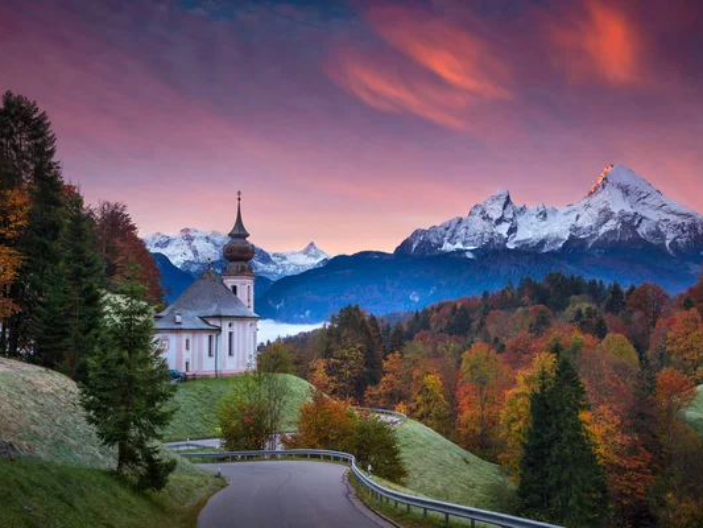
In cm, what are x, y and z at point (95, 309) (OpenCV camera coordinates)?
(-1791, 319, 4325)

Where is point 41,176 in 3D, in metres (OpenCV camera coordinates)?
(-25.28, -7.15, 50.42)

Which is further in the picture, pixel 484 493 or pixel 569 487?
pixel 484 493

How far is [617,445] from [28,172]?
55.9m

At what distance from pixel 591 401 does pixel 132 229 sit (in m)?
58.0

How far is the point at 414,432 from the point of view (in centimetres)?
6490

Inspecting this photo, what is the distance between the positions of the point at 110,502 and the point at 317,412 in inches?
1163

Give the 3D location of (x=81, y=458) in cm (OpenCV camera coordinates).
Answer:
(-1040, 749, 2377)

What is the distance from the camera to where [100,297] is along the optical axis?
44691 mm

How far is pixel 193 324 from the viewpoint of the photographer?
74.6m

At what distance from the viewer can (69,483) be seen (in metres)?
18.5

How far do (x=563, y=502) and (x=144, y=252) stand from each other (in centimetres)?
5628

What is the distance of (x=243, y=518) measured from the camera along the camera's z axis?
2199 centimetres

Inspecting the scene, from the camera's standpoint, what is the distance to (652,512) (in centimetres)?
4834

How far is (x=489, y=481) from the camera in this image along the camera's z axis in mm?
60145

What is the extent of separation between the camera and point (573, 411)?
159 ft

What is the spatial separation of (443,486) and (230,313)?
122 feet

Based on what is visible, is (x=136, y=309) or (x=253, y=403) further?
(x=253, y=403)

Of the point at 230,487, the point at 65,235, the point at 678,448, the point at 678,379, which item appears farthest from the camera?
the point at 678,379

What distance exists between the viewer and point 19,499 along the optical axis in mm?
14745

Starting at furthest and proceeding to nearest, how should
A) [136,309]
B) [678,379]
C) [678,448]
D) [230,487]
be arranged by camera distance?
[678,379] → [678,448] → [230,487] → [136,309]

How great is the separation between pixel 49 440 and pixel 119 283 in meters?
6.62

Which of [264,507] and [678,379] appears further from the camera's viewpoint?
[678,379]
